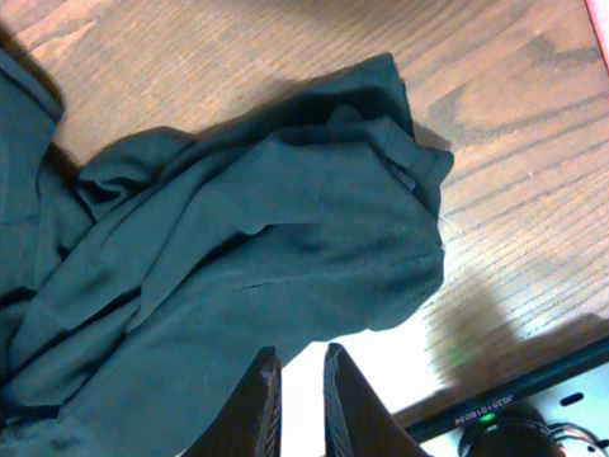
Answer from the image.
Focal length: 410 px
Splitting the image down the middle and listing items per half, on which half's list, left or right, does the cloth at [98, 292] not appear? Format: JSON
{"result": "right"}
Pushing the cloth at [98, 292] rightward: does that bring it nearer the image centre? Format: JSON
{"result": "yes"}
